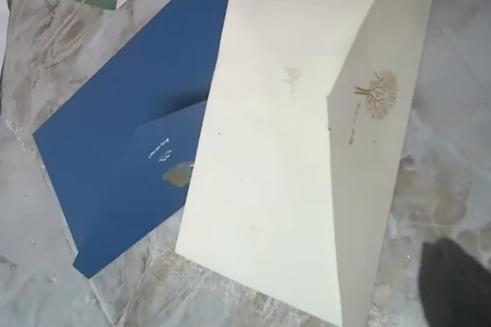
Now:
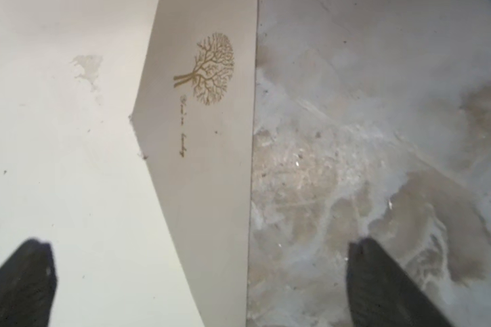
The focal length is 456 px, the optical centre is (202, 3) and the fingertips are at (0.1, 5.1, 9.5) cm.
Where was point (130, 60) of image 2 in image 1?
[321, 78]
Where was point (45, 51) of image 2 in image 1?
[266, 58]
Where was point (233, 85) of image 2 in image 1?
[392, 112]
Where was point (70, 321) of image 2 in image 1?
[233, 258]
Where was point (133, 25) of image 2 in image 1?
[329, 54]
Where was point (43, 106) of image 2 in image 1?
[256, 95]
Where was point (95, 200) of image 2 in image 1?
[275, 171]
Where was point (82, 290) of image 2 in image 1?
[249, 239]
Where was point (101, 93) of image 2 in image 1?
[297, 95]
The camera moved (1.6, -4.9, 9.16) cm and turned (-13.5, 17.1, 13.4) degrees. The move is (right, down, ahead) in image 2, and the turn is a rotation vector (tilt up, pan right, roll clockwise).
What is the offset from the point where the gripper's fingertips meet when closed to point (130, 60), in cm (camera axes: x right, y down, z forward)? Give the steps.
In image 1: (321, 78)
Lens distortion: small
Corrected for the turn = (321, 78) rotated by (13.5, -17.1, -13.4) degrees = (184, -43)
Shift in y = -43 - 60 = -103 px
Pixels from centre = -43 - 3 = -46 px
Depth = (focal length × move down - pixels from centre × move ahead) / shift = (456 × (-4.9) - (-46) × 9.16) / (-103) = (-2234.4 - (-421.36)) / (-103) = -1813.04 / (-103) = 17.6 cm
Right of the camera = (x - centre x) × depth / focal length = (130 - 202) × 17.6 / 456 = -2.8 cm
Down from the camera = (y - centre y) × depth / focal length = (60 - 3) × 17.6 / 456 = 2.2 cm
Offset = (right, down, depth) - fingertips = (-2.8, 2.2, 17.6) - (0.1, 5.1, 9.5) = (-2.9, -2.9, 8.1) cm
Between the fingers? no
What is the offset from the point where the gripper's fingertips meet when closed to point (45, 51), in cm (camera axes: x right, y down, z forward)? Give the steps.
In image 1: (266, 58)
Lens distortion: small
Corrected for the turn = (266, 58) rotated by (13.5, -17.1, -13.4) degrees = (128, -50)
Shift in y = -50 - 51 = -101 px
Pixels from centre = -50 - 3 = -53 px
Depth = (focal length × move down - pixels from centre × move ahead) / shift = (456 × (-4.9) - (-53) × 9.16) / (-101) = (-2234.4 - (-485.48)) / (-101) = -1748.92 / (-101) = 17.3 cm
Right of the camera = (x - centre x) × depth / focal length = (45 - 202) × 17.3 / 456 = -6.0 cm
Down from the camera = (y - centre y) × depth / focal length = (51 - 3) × 17.3 / 456 = 1.8 cm
Offset = (right, down, depth) - fingertips = (-6.0, 1.8, 17.3) - (0.1, 5.1, 9.5) = (-6.1, -3.3, 7.8) cm
Between the fingers? no
